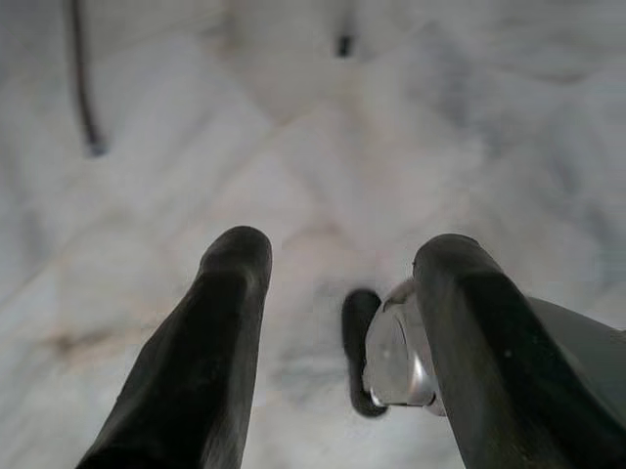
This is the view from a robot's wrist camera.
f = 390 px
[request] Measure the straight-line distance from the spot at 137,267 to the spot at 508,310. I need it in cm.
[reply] About 64.1 cm
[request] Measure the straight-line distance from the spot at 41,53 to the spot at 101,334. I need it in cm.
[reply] About 59.2 cm
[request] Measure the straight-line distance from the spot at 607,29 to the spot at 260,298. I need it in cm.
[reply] About 113.4 cm
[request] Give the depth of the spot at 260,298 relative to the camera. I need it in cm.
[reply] About 8.9 cm
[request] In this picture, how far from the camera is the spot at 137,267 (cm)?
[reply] About 62.5 cm
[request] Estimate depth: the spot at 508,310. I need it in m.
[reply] About 0.067 m
